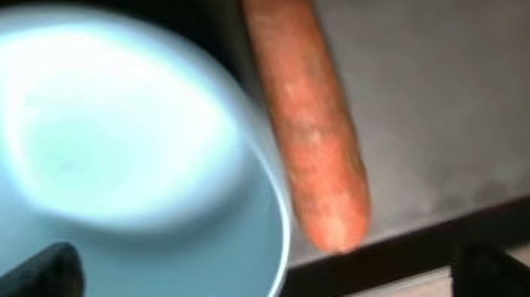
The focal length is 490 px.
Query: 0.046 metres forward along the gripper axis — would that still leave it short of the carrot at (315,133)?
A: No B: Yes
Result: B
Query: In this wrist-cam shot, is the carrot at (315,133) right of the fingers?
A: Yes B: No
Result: A
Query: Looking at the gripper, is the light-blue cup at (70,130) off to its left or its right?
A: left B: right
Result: A
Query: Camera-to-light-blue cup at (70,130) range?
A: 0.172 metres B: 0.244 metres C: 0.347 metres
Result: A
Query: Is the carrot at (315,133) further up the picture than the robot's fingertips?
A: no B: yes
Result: B
